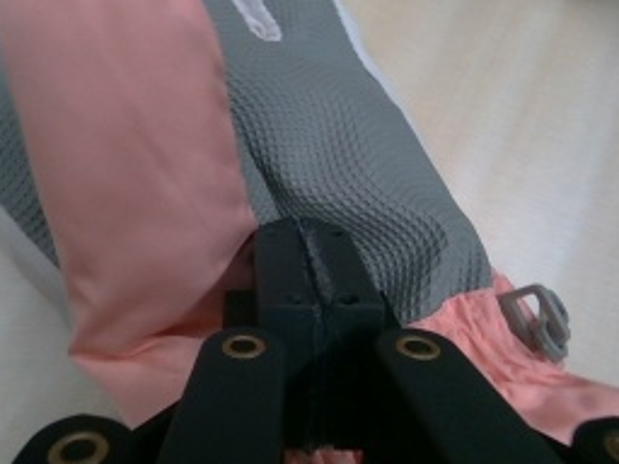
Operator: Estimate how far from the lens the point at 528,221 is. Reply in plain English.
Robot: Its depth is about 156mm.
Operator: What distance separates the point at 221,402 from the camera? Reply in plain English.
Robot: 61mm from the camera.
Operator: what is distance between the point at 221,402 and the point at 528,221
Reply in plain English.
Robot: Around 122mm, point to point.
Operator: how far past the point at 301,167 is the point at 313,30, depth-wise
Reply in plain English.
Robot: Roughly 38mm farther from the camera.
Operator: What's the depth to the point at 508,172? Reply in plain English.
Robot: Somewhere near 160mm.
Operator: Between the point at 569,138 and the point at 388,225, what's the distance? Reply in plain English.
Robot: That's roughly 89mm.
